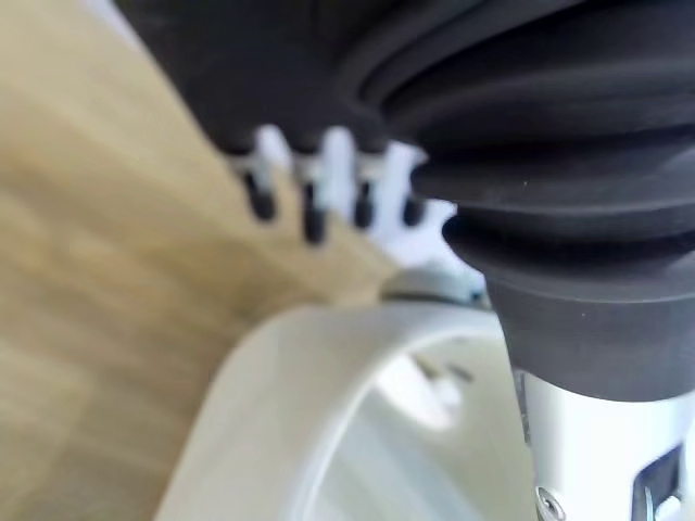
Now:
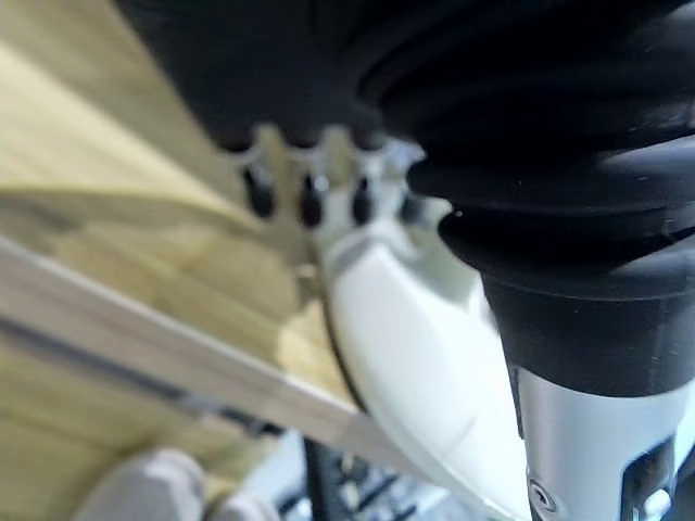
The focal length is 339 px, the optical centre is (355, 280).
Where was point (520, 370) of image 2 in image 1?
on the gripper
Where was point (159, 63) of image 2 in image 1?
on the gripper
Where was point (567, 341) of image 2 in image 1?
on the gripper
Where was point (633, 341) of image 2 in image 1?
on the gripper
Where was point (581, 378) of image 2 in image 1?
on the gripper
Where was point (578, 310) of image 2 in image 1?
on the gripper
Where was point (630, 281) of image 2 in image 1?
on the gripper
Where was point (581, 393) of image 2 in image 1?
on the gripper
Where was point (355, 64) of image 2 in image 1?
on the gripper
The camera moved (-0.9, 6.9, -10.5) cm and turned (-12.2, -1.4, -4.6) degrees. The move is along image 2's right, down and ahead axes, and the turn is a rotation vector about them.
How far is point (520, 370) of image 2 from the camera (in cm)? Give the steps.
Same point in image 1: it moves with the camera, so can't triangulate
Depth by eye: about 9.7 cm
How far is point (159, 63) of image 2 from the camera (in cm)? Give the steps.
Same point in image 1: it moves with the camera, so can't triangulate
Depth by eye: about 7.8 cm
